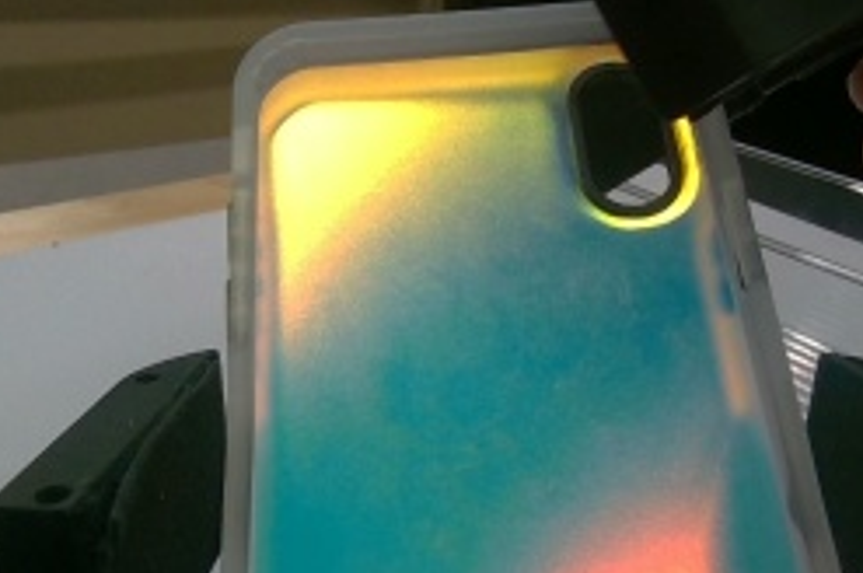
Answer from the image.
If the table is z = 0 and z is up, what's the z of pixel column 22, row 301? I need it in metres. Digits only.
0.000
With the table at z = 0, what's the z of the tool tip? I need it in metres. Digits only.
0.105
